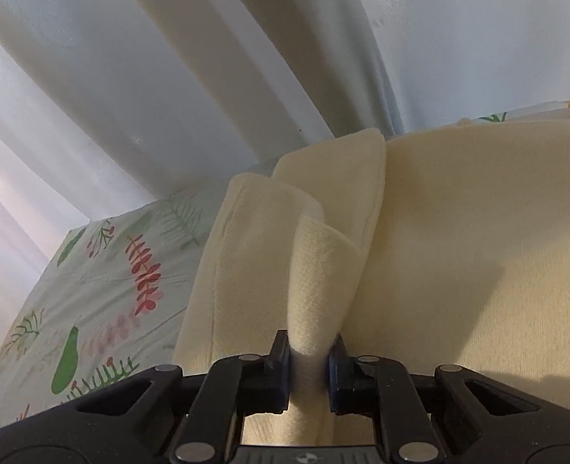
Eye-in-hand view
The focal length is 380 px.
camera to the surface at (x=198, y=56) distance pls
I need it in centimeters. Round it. Around 30 cm
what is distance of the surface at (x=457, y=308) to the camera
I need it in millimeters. Around 158 mm
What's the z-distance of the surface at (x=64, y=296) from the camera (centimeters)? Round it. Around 46 cm
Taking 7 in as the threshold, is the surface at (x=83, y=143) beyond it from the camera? Yes
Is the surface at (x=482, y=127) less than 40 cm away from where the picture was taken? Yes
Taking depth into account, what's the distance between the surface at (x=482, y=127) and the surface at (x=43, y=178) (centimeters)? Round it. Around 61 cm
